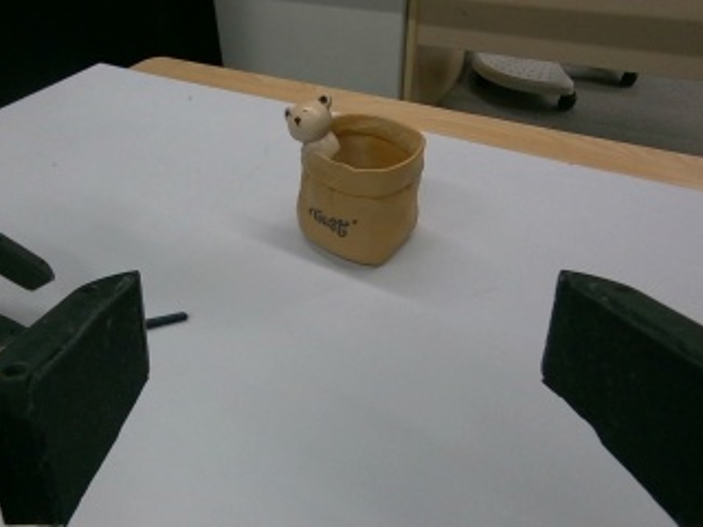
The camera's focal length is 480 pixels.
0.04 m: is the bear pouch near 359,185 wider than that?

Yep.

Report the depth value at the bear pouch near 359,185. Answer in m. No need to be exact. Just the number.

0.28

